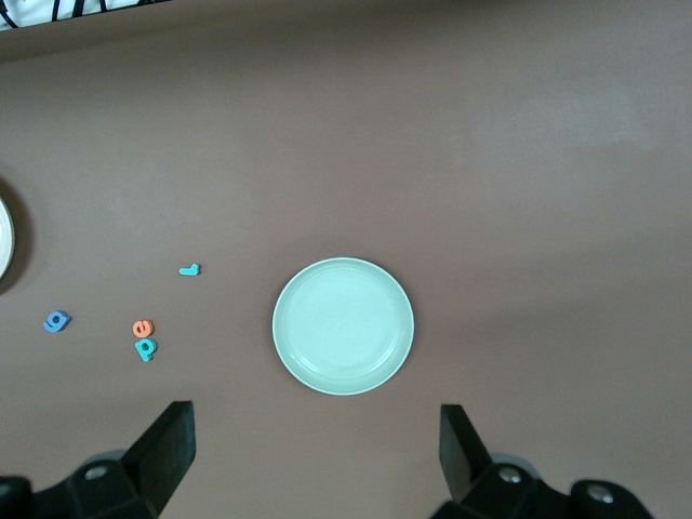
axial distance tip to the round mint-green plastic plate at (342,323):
437 mm
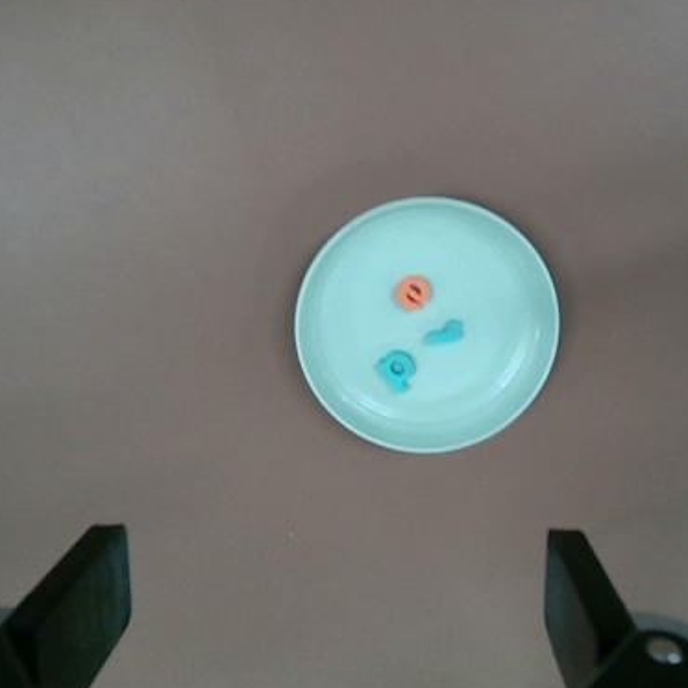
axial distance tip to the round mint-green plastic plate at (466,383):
399 mm
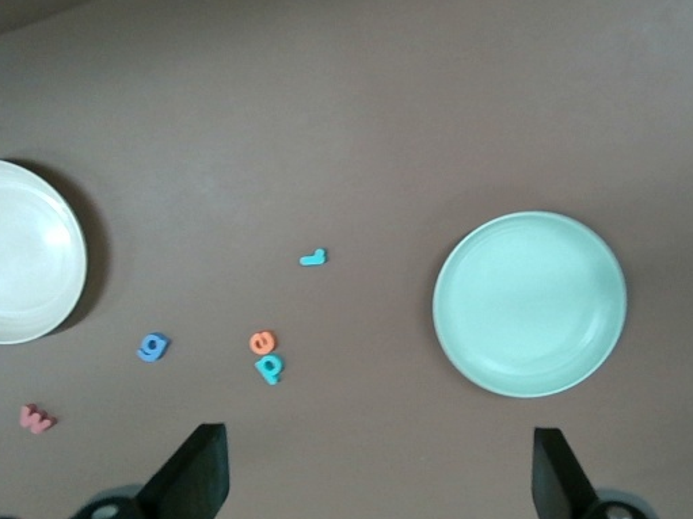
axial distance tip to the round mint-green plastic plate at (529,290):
396 mm
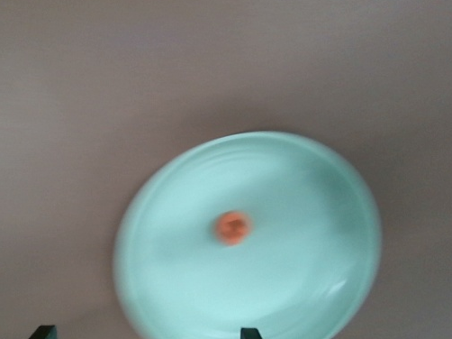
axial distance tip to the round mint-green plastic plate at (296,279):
130 mm
